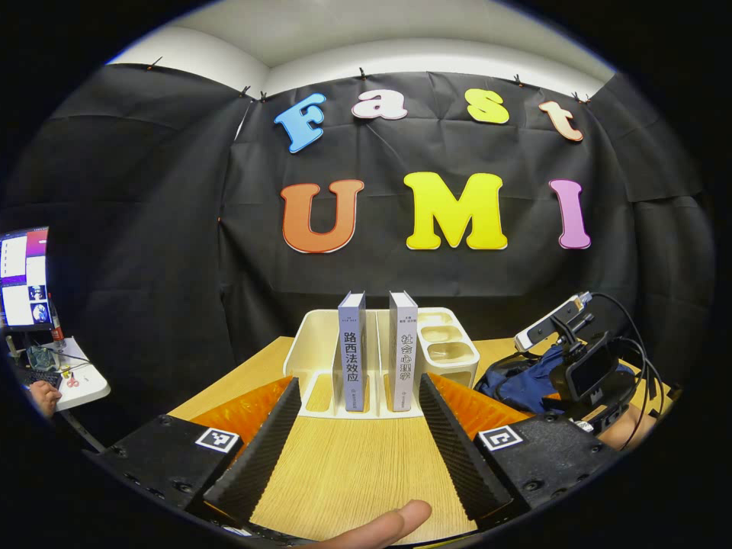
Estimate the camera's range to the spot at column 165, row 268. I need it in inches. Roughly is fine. 23 in
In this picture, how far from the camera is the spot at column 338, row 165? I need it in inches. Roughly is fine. 32 in
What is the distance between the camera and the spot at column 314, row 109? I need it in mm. 802 mm
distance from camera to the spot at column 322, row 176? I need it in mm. 808 mm
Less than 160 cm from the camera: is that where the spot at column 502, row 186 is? yes
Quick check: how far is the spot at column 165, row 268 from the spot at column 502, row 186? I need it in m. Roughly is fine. 1.19 m
